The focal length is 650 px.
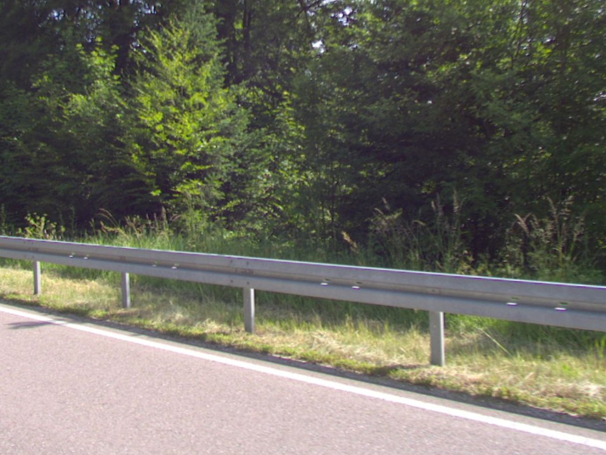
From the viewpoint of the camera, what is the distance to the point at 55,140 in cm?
1866

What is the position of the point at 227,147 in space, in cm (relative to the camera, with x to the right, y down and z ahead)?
(-174, -178, 1468)

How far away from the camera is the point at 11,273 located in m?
11.5

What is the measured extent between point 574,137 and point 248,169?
331 inches

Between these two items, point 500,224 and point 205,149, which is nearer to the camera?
point 500,224

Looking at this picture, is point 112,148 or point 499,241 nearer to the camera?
point 499,241

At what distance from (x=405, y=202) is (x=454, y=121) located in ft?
5.88

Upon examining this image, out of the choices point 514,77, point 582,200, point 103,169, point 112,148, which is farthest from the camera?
point 103,169

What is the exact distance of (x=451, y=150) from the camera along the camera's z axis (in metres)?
11.4

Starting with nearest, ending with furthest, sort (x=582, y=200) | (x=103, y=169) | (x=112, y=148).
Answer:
1. (x=582, y=200)
2. (x=112, y=148)
3. (x=103, y=169)

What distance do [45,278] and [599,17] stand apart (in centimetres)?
1009

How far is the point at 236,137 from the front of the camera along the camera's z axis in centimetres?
1657

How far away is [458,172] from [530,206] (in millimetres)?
1682

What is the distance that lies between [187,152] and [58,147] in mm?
5325

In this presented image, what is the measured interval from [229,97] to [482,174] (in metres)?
5.72

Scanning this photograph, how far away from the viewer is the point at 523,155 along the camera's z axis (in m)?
9.60

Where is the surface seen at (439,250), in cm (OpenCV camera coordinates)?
(238, 38, 1219)

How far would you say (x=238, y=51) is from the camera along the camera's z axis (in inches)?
830

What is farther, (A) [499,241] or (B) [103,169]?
(B) [103,169]

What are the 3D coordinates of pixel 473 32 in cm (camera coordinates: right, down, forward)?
(246, -280, 986)

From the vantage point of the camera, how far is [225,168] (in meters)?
15.7

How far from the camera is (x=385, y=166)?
42.8 feet

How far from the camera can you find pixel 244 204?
16.0 meters
